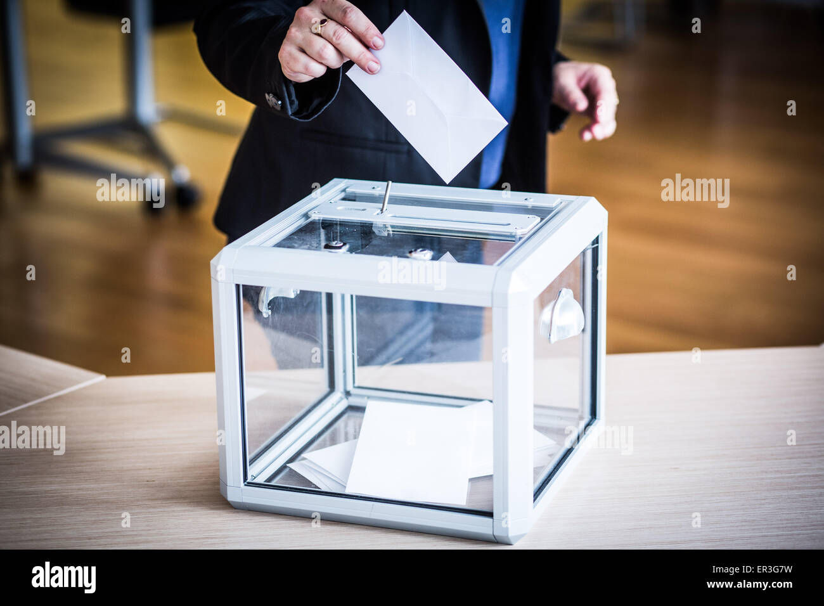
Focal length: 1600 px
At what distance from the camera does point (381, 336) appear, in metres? 1.751 metres
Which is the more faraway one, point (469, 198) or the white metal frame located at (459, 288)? point (469, 198)
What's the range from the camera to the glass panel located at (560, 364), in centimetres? 166.4 centimetres
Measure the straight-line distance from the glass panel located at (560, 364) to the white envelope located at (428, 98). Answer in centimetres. 30.9 centimetres
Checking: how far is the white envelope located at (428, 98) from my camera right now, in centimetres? 159.5 centimetres
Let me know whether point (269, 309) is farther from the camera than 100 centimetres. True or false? true
